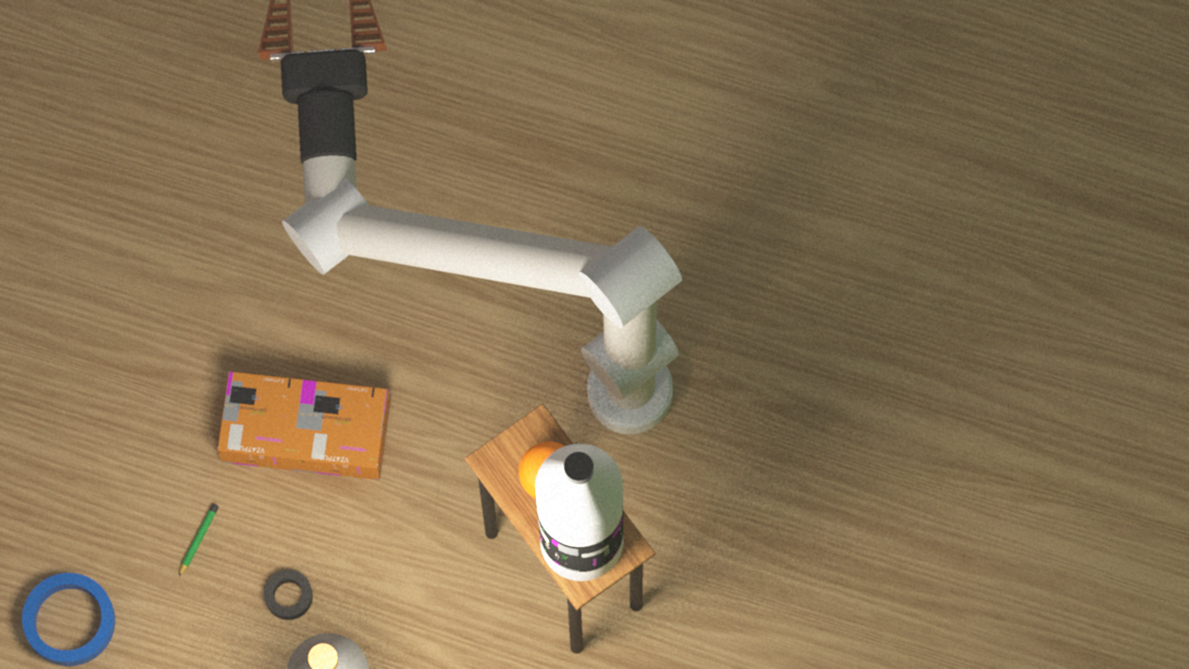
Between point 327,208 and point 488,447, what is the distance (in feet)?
1.017

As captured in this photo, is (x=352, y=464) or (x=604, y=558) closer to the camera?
(x=604, y=558)

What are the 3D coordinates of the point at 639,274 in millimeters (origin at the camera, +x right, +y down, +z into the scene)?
(47, -62, 4555)

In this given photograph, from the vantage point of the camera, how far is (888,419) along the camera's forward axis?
16.450ft

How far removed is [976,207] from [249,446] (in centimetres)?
88.0

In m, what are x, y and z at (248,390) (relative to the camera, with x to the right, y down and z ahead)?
(-0.390, 0.063, 4.972)

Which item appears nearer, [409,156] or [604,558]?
[604,558]

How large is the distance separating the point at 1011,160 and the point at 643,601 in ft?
2.209

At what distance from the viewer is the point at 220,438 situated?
4.957m

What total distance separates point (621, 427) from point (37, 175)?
2.437ft

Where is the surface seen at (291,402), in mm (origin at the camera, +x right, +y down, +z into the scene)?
(-341, 77, 4968)

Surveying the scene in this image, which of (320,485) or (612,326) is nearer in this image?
(612,326)

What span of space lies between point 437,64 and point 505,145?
0.128 m

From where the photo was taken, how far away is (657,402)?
4.985 meters

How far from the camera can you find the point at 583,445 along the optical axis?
14.632 ft

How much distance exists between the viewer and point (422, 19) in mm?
5155

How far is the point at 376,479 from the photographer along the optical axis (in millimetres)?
4995

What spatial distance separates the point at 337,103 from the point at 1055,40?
35.49 inches

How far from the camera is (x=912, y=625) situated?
494.7cm

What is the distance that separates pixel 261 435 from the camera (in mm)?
4957

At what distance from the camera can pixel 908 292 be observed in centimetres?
505.6
